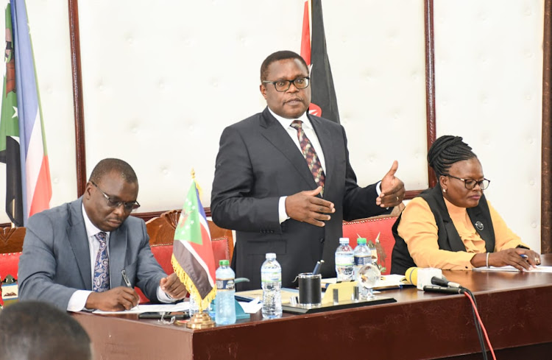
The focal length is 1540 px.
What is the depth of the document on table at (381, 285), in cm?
582.4
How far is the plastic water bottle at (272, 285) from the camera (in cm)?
479.7
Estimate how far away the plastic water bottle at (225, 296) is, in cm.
459.8
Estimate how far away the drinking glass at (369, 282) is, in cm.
539.5
